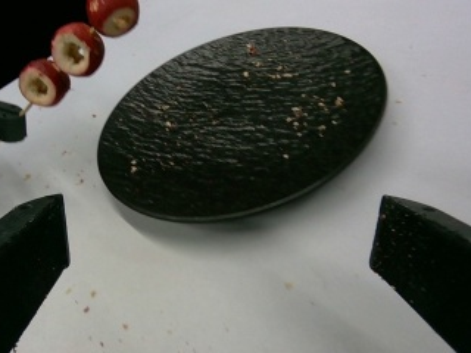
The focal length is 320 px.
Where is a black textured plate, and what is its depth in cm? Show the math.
Pixel: (243, 124)
Opposite edges: (101, 171), (383, 77)
Apparent size = √((383 − 101)² + (171 − 77)²) = 297 px
Physical size ≈ 19.7 cm
Distance = focal length × physical size / apparent size = 320 × 19.7 / 297 = 21.2 cm
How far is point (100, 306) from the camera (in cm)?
18.6
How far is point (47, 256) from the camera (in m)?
0.08
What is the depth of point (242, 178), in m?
0.20
